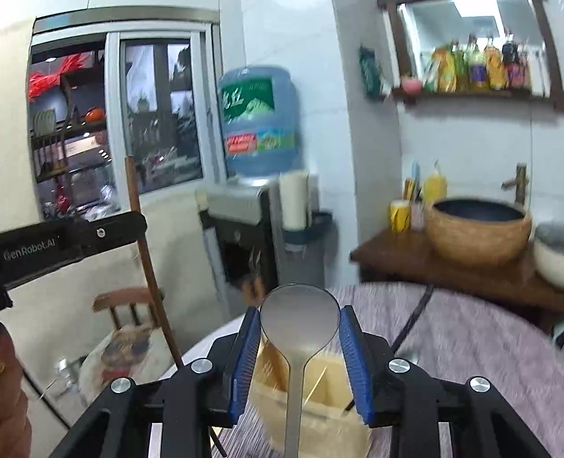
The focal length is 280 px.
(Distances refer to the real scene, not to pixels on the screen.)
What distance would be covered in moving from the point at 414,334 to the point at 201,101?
3.514 ft

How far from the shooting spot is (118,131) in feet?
2.624

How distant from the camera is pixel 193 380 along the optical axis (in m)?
0.069

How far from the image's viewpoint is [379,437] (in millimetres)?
279

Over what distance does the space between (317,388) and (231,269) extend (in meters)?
0.879

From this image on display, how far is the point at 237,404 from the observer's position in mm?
67

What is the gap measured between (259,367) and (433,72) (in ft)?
3.596

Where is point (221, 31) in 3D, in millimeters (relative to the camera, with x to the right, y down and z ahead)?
(-276, -865, 965)

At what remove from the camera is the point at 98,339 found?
0.785 meters

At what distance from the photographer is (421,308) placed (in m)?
0.223

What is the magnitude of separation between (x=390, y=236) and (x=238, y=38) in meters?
1.080

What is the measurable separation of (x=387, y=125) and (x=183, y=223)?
884 mm

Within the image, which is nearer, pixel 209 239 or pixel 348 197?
pixel 348 197

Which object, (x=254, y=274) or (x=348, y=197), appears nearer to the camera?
(x=348, y=197)

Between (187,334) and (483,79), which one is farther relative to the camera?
(187,334)

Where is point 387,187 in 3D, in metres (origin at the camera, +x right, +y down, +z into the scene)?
(0.417, -0.168, 1.044)

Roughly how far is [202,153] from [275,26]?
60.0 centimetres

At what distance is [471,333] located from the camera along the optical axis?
0.424 metres

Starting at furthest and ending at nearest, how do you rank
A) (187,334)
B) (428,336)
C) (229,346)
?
(187,334) > (428,336) > (229,346)

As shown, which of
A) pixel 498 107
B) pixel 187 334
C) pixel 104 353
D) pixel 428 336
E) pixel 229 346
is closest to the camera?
pixel 229 346

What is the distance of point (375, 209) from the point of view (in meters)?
1.003

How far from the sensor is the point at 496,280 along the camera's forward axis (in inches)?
22.34

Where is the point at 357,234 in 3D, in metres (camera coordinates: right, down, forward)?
(0.262, 0.017, 0.940)
